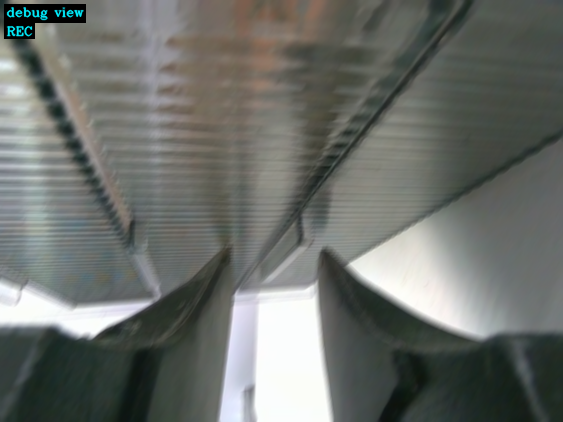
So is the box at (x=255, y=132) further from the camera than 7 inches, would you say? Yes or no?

no

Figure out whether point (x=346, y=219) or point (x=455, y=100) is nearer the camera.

point (x=455, y=100)

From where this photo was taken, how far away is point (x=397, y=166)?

4.1 inches

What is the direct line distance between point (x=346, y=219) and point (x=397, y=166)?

1.6 inches

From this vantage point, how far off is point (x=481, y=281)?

4.5 inches

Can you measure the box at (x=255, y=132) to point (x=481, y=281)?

3.3 inches

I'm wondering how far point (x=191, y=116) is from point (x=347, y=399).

2.7 inches

